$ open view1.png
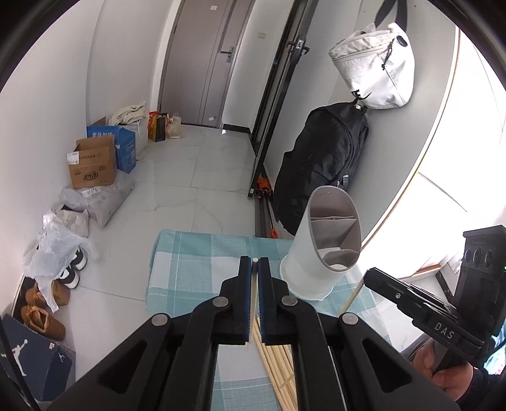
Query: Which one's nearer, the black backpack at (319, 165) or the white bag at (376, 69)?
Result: white bag
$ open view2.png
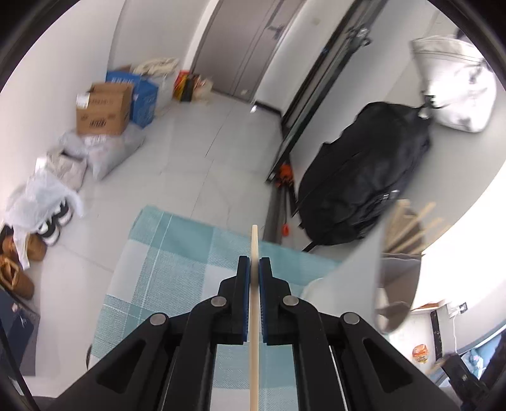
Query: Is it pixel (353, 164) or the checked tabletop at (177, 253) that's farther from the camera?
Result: pixel (353, 164)
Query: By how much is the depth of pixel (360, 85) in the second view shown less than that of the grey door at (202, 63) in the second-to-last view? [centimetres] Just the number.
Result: 103.0
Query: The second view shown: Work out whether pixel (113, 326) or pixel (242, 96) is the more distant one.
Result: pixel (242, 96)
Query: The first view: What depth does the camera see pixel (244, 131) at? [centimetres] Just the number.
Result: 234.7
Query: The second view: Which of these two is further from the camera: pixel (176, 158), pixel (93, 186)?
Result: pixel (176, 158)
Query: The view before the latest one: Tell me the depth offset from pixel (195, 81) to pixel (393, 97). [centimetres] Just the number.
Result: -153.2
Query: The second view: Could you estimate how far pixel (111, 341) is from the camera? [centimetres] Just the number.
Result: 12.1
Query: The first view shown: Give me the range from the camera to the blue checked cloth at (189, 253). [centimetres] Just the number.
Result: 33.9
